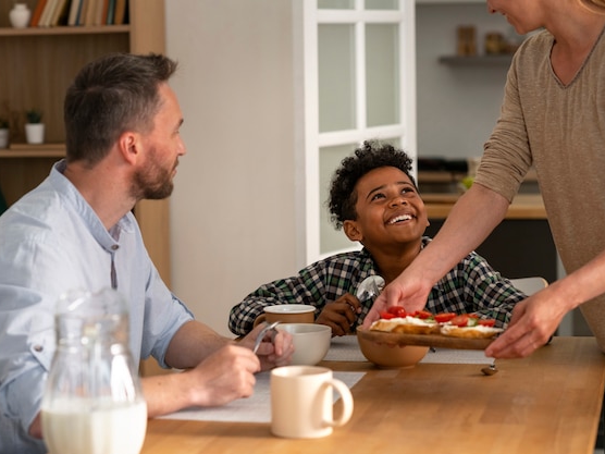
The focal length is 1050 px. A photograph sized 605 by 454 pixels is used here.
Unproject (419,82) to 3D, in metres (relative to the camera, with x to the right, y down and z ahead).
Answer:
(1.00, -1.23, 8.97)

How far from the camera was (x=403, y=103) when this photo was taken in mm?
4325

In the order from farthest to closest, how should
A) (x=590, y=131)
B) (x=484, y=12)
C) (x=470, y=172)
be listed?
(x=484, y=12), (x=470, y=172), (x=590, y=131)

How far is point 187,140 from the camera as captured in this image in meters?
4.09

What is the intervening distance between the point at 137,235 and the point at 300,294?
560mm

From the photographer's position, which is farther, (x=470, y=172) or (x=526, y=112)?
(x=470, y=172)

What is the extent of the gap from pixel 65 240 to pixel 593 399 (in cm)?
87

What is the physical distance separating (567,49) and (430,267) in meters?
0.49

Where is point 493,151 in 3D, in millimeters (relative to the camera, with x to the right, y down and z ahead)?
(398, -157, 2192)

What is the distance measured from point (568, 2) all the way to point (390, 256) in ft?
2.46

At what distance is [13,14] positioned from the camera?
4.22 metres

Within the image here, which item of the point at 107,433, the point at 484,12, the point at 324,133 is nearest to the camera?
the point at 107,433

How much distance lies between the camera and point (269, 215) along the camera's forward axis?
4.03 metres

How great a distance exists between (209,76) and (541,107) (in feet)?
7.19

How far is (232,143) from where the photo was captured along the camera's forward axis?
4053 mm

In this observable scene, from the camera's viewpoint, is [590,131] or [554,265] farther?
[554,265]

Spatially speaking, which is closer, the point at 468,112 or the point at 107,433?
the point at 107,433

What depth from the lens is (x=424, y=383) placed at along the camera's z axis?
5.85 ft

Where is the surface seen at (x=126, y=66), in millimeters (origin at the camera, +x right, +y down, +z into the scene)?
(-307, -279, 1840)

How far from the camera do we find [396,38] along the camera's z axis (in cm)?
427

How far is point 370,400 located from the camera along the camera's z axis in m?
1.67

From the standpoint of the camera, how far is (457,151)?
29.3 feet

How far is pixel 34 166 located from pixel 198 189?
2.84 ft
